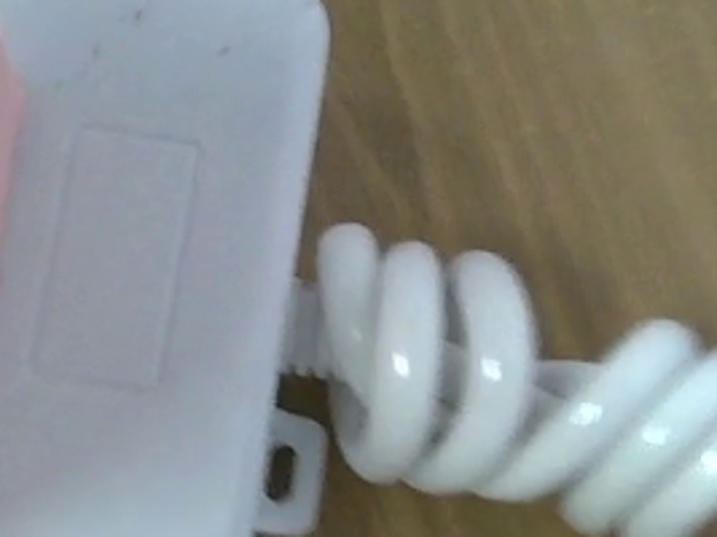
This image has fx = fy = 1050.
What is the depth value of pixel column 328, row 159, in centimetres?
15.5 cm
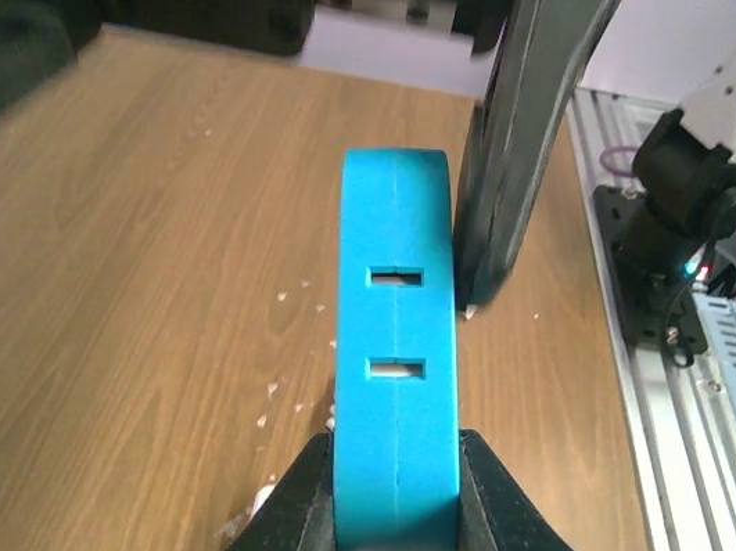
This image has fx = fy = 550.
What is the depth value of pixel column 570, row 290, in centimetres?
47.2 cm
